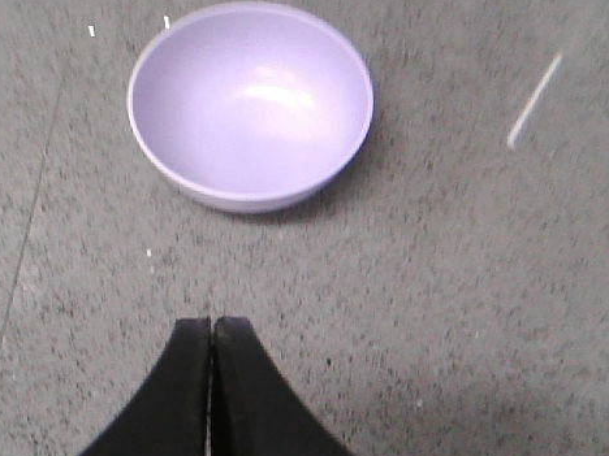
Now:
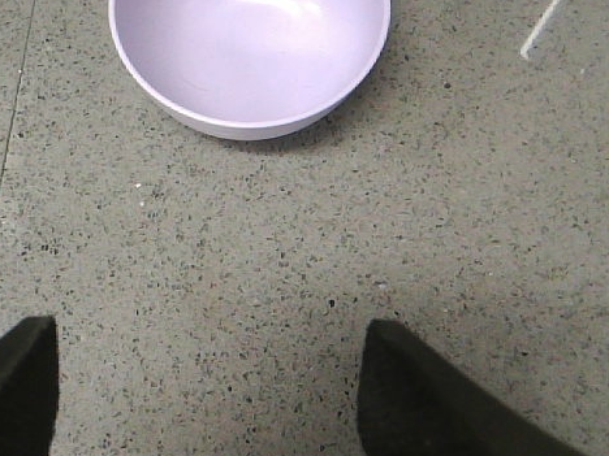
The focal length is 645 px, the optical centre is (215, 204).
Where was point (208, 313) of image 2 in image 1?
hidden
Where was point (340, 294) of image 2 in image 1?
[336, 353]
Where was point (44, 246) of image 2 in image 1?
[61, 308]
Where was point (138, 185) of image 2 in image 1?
[149, 253]
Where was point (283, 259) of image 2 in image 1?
[282, 320]
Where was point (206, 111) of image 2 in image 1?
[211, 186]
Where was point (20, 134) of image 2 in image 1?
[42, 208]
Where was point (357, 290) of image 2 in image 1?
[352, 350]
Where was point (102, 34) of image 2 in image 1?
[119, 121]
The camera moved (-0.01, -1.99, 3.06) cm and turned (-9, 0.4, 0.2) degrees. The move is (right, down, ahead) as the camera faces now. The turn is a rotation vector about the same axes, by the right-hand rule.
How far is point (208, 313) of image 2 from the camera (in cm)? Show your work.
Match in image 1: hidden, so can't triangulate
Depth ≈ 31.7 cm
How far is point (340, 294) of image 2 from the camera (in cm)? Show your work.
Match in image 1: (336, 353)
Lens distortion: small
With the camera's turn undone = (336, 353) rotated by (9, -0.4, -0.2) degrees = (329, 249)
Disparity in y = 249 - 294 = -45 px
Pixels from centre = 249 - 204 = 45 px
Depth = (focal length * move down - pixels from centre * move ahead) / disparity = (645 * (-1.99) - 45 * 3.06) / (-45) = (-1283.55 - 137.7) / (-45) = -1421.25 / (-45) = 31.6 cm
